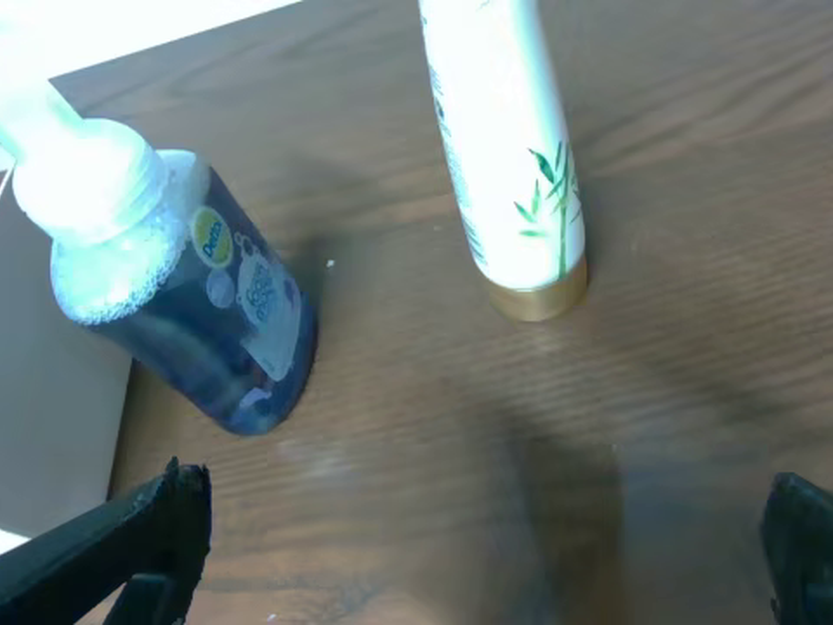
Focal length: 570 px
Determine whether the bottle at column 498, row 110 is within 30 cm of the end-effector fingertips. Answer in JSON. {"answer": true}
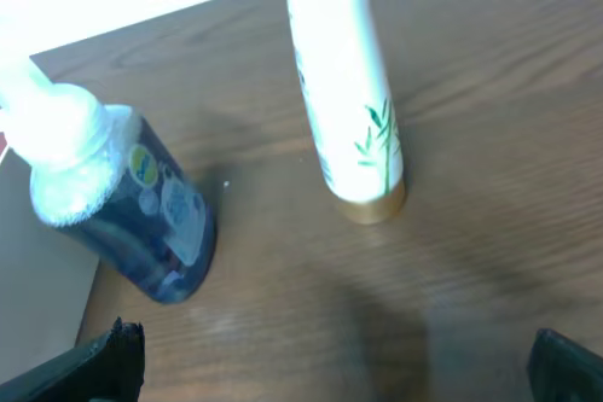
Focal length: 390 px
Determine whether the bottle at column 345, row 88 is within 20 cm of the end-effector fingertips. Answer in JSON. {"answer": true}
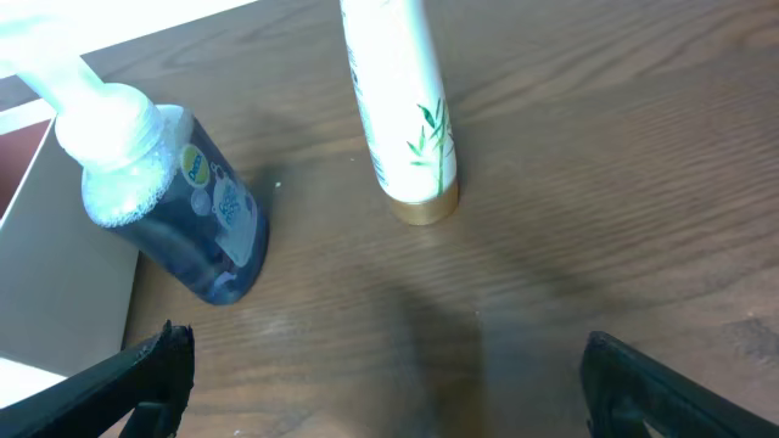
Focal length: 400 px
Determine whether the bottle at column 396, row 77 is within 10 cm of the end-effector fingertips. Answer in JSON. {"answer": false}
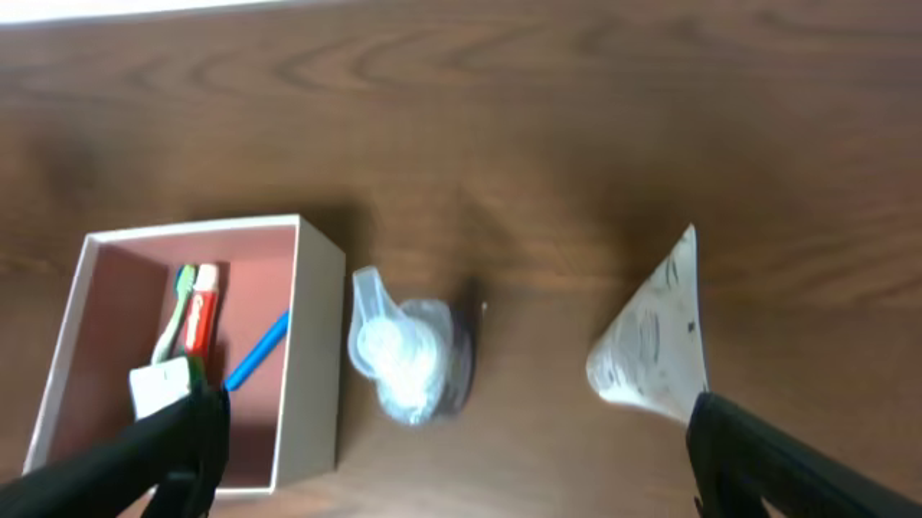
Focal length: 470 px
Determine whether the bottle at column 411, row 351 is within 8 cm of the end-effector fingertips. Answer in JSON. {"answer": false}
